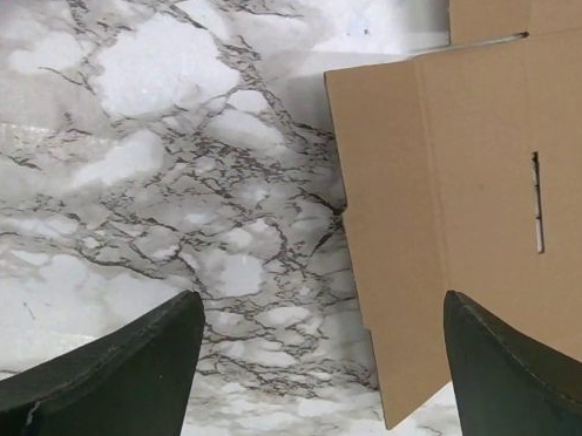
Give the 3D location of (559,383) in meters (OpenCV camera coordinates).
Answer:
(0.043, 0.027, 0.076)

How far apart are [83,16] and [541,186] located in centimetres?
24.3

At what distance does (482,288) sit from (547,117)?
10.3cm

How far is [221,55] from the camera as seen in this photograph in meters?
0.23

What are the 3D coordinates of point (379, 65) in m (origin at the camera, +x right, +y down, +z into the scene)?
(0.042, -0.071, 0.237)

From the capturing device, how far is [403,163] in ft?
0.82

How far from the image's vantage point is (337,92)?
227 millimetres

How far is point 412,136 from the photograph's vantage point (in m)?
0.25

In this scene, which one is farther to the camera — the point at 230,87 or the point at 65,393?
the point at 230,87

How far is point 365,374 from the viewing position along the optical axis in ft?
0.89

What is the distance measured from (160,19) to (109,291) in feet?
0.40

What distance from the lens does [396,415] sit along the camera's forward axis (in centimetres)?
26.4

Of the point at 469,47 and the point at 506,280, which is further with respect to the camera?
the point at 506,280

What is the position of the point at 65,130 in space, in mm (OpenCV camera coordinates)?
(-93, -36, 224)

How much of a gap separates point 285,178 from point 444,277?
0.337ft

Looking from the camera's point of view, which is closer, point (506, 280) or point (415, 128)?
point (415, 128)

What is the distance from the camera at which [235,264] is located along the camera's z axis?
247 millimetres

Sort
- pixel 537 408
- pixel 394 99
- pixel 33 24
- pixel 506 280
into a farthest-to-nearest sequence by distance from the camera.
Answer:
1. pixel 506 280
2. pixel 394 99
3. pixel 33 24
4. pixel 537 408

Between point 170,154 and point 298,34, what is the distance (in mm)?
80

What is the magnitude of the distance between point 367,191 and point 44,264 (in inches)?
5.77

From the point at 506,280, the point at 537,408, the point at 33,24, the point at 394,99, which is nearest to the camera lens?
the point at 537,408

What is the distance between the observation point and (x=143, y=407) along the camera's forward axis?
0.351 feet

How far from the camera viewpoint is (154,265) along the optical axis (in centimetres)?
23.9
